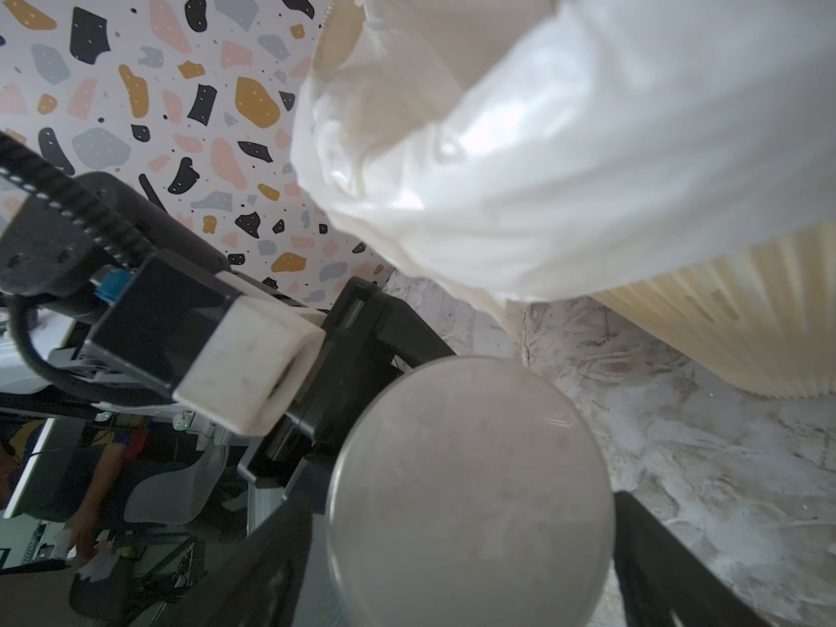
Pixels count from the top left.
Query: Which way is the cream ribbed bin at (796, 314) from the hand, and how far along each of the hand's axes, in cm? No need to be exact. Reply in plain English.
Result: The arm brings its fingertips to the cream ribbed bin at (796, 314) by translating the gripper 9cm right, 4cm up and 3cm forward.
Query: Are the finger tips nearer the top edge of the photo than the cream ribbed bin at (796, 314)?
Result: No.
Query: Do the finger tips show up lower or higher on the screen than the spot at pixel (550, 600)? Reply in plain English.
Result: In the picture, the finger tips appear higher than the spot at pixel (550, 600).
